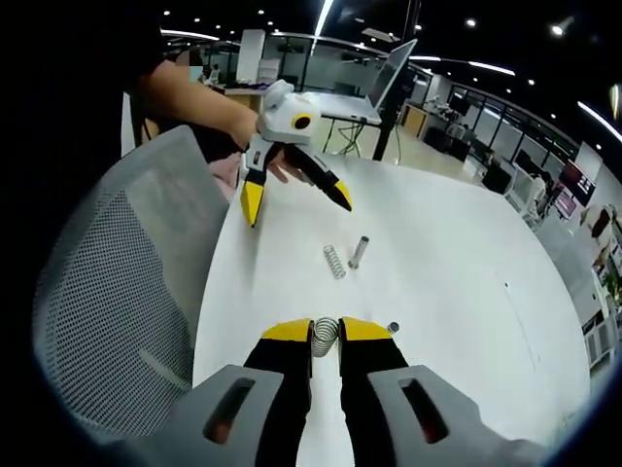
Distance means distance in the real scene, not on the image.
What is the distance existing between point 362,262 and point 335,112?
37.0 centimetres

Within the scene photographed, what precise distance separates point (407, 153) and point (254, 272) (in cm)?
374.0

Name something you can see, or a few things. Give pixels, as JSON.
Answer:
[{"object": "grey mesh chair", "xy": [118, 293]}]

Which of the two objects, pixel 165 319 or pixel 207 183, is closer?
pixel 165 319

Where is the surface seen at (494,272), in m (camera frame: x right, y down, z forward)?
(0.404, 0.100, 0.340)

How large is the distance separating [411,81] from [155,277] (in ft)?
21.099

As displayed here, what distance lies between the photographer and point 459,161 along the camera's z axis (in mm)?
4118

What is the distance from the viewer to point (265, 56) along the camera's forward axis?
3683mm

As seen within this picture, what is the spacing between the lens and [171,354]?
16.0cm

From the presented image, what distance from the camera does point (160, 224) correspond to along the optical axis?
20.5cm

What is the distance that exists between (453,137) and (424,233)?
517.3 centimetres

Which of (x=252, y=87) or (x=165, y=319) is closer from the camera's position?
(x=165, y=319)

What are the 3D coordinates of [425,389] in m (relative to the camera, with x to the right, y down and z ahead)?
(0.032, 0.049, 0.042)

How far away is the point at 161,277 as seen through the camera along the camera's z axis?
0.190 m

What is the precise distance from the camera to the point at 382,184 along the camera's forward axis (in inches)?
20.36

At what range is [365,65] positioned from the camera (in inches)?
151.60

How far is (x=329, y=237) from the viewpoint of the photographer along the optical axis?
338 millimetres

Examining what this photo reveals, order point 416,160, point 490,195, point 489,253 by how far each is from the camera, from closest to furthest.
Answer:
1. point 489,253
2. point 490,195
3. point 416,160
